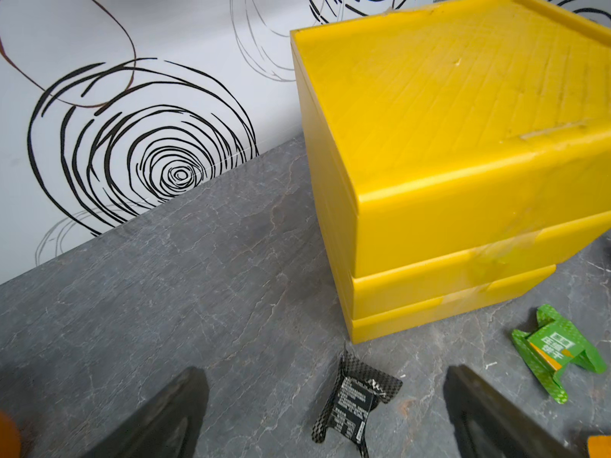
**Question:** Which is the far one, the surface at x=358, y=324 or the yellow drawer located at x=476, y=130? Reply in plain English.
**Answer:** Comparing how far the surface at x=358, y=324 and the yellow drawer located at x=476, y=130 are from the camera, the farther is the surface at x=358, y=324.

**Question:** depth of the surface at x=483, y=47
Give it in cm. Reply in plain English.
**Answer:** The range from the camera to the surface at x=483, y=47 is 16.3 centimetres.

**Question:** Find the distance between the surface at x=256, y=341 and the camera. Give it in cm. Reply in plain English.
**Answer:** The z-distance from the camera to the surface at x=256, y=341 is 30.4 centimetres.

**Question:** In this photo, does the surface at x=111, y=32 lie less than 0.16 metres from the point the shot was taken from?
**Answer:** No

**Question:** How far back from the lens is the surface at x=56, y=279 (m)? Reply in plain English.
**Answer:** The surface at x=56, y=279 has a depth from the camera of 0.400 metres.

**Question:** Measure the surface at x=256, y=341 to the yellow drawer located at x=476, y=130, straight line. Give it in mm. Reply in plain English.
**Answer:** The actual distance between the surface at x=256, y=341 and the yellow drawer located at x=476, y=130 is close to 287 millimetres.

